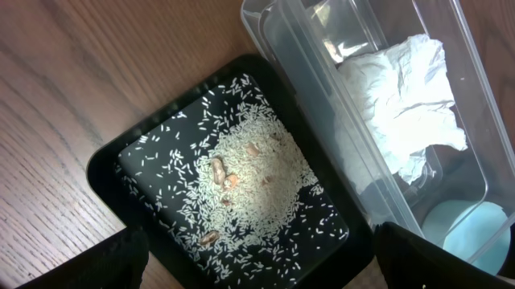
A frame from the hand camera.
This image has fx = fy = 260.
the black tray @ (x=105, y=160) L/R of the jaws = Left
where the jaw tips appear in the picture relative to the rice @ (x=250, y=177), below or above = Below
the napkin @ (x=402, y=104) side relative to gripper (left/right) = Right
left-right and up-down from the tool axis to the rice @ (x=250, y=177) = 0.4 inches to the left and 3.3 inches down
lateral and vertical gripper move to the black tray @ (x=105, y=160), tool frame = 5.6 inches to the left and 1.9 inches down
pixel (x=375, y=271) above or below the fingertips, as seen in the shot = Below
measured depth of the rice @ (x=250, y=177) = 11.2 inches
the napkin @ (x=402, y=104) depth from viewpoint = 11.5 inches
